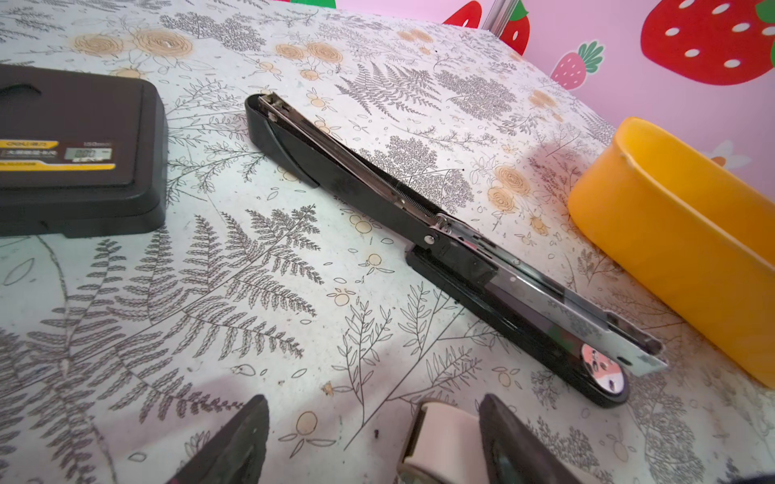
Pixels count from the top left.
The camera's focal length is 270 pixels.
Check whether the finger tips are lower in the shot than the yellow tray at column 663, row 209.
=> yes
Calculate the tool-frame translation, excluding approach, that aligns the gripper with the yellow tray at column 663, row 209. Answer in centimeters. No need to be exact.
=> 21 centimeters to the right; 3 centimeters up
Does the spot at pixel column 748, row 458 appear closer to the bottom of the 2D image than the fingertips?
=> yes
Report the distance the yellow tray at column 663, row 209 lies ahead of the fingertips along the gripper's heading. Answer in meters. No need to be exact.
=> 0.13 meters
